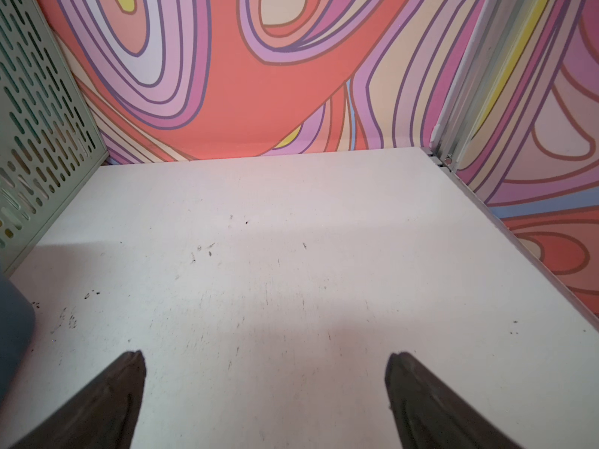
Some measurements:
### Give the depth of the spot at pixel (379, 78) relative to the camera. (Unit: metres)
roughly 0.380 metres

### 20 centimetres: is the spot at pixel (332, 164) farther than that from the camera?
yes

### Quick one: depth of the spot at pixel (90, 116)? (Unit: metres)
roughly 0.342 metres

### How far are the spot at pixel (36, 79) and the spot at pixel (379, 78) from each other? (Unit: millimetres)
roughly 441 millimetres

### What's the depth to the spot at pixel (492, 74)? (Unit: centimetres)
roughly 34.8 centimetres

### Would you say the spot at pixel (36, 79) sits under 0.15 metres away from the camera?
no

